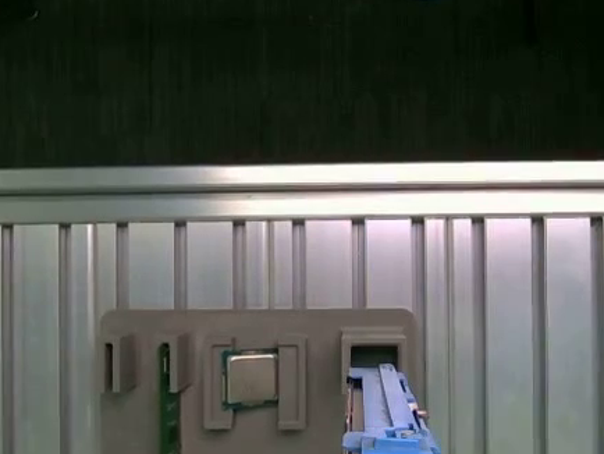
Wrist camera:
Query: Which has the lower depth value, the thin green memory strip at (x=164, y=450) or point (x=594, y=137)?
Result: the thin green memory strip at (x=164, y=450)
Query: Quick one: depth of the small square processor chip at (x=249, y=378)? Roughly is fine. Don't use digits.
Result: fourteen inches
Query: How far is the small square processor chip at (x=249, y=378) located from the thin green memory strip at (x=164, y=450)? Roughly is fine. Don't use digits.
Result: three inches
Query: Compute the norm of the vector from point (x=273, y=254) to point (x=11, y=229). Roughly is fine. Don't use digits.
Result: seven inches
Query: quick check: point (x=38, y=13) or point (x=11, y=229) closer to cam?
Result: point (x=11, y=229)
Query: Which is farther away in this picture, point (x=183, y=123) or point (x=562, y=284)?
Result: point (x=183, y=123)
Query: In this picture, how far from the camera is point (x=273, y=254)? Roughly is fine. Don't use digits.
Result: fourteen inches
